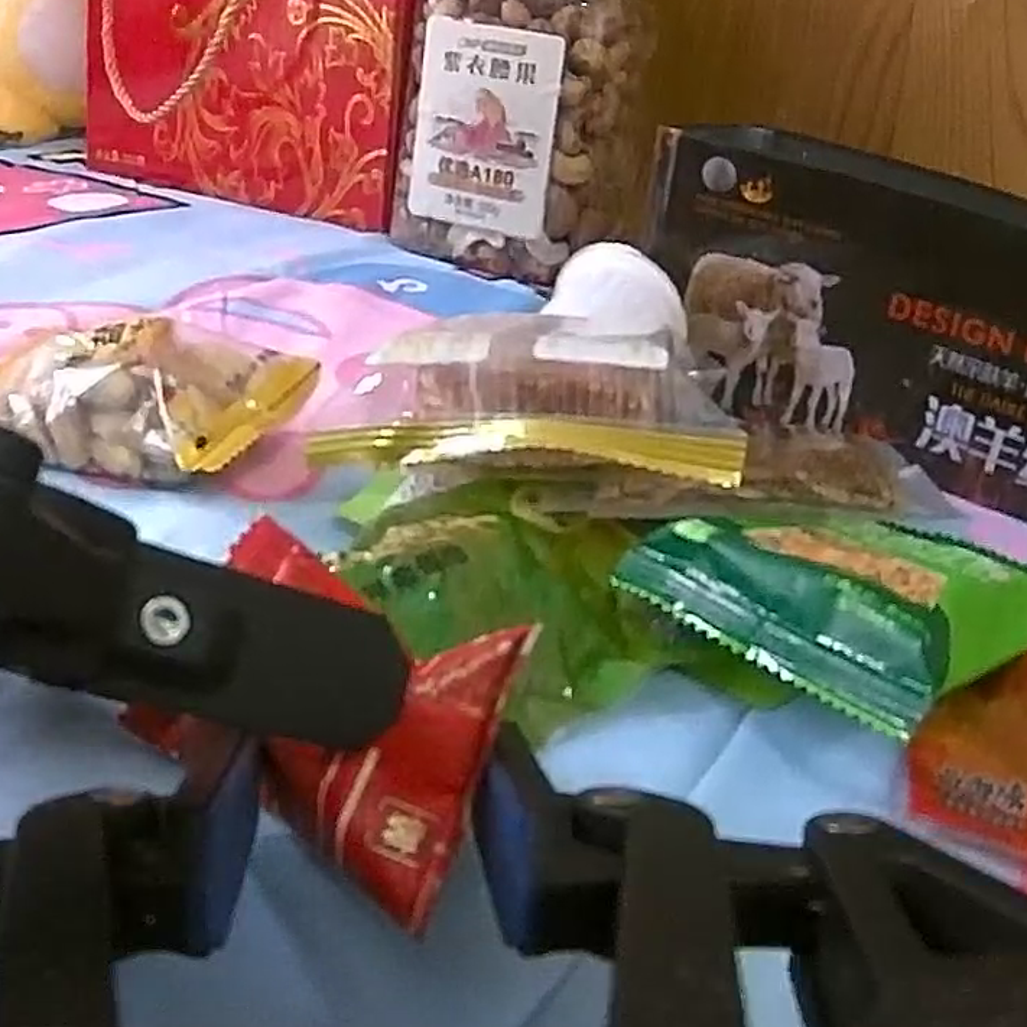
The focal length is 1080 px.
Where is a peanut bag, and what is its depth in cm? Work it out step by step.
Pixel: (124, 403)
Endpoints: (108, 479), (157, 316)
Apparent size = sqrt((157 - 108)**2 + (479 - 316)**2) = 170 px
True size ~ 4.2 cm
Distance from the camera = focal length * true size / apparent size = 1080 * 4.2 / 170 = 26.7 cm
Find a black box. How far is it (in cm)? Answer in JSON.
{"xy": [965, 344], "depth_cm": 27.0}
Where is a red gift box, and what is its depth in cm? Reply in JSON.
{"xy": [275, 3], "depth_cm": 46.6}
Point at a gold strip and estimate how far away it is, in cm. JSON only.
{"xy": [532, 419], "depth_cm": 21.3}
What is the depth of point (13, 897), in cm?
7.5
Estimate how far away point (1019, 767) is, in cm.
16.7
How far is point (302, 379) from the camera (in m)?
0.27
